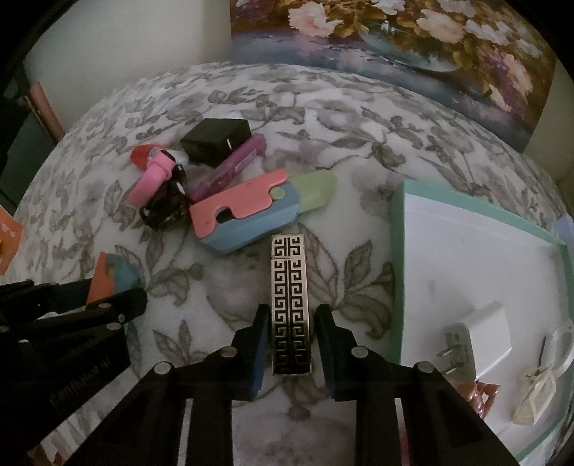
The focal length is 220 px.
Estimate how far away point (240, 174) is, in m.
0.17
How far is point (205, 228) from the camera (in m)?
0.13
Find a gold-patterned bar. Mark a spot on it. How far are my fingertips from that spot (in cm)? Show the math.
Where the fingertips would meet: at (292, 313), depth ≈ 12.9 cm
Gold-patterned bar: at (290, 308), depth ≈ 11.2 cm
Forward = object depth - fingertip depth = 11.2 - 12.9 = -1.7 cm
Right of the fingertips ≈ -0.1 cm
Down from the fingertips ≈ -0.8 cm
Total distance = sqrt(forward^2 + right^2 + down^2) = sqrt((-1.7)^2 + (-0.1)^2 + (-0.8)^2) = 1.9 cm
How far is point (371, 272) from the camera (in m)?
0.13
